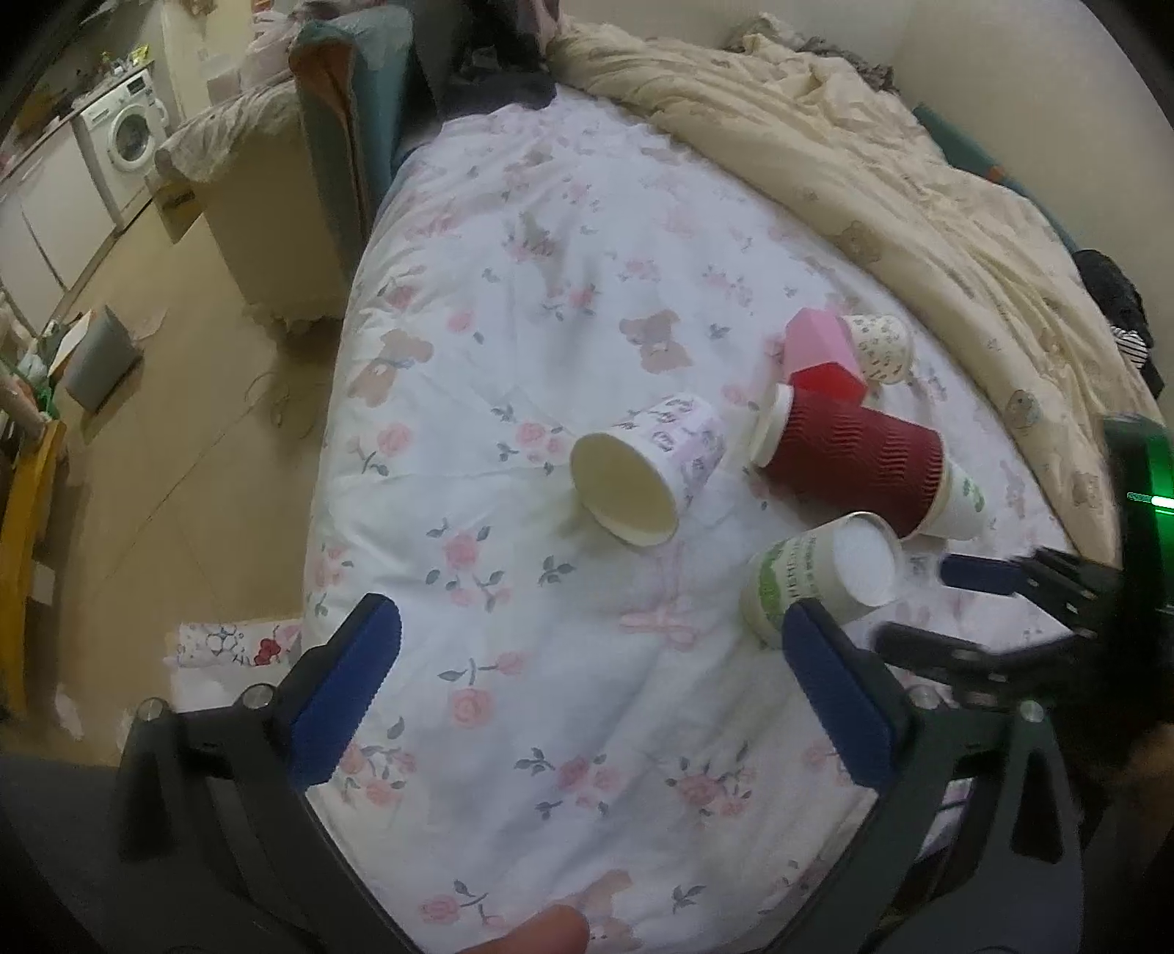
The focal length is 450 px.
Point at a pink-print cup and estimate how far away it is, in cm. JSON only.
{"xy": [637, 475], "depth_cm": 21.8}
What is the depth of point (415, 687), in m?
0.186
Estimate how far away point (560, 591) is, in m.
0.234
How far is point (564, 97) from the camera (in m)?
0.588
